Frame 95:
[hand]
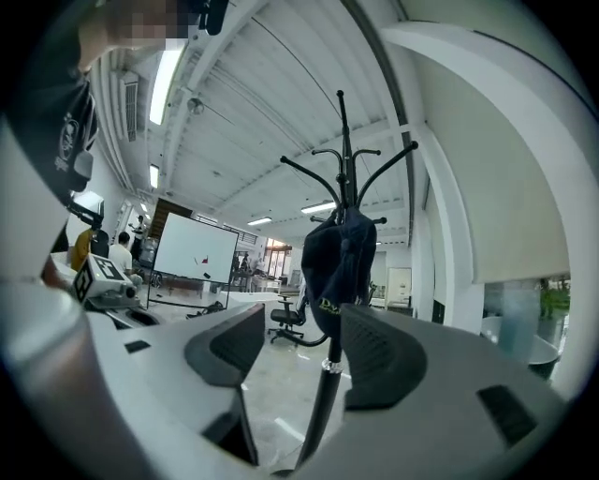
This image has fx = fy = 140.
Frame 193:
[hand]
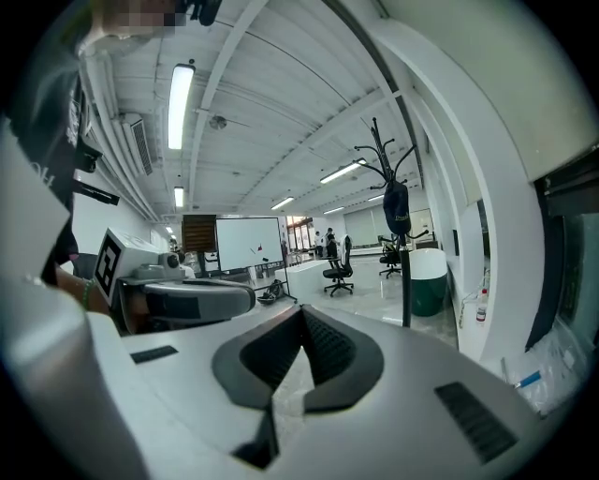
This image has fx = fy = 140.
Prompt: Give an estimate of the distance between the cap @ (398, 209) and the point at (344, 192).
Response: 15.4 feet.

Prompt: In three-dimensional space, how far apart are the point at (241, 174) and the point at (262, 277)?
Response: 12.6 feet.

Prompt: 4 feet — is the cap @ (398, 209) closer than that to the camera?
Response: Yes.

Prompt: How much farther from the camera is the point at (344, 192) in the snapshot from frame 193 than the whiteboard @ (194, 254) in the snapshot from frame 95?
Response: 9.9 feet.

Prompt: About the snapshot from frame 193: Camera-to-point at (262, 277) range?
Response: 17.6 feet.

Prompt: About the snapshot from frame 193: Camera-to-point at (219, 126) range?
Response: 4.0 feet.

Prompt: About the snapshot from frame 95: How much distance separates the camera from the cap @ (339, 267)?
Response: 0.8 feet.

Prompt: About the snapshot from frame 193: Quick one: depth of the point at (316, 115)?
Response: 5.8 feet.

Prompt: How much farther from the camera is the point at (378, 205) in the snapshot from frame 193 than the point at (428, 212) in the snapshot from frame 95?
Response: 8.8 feet.

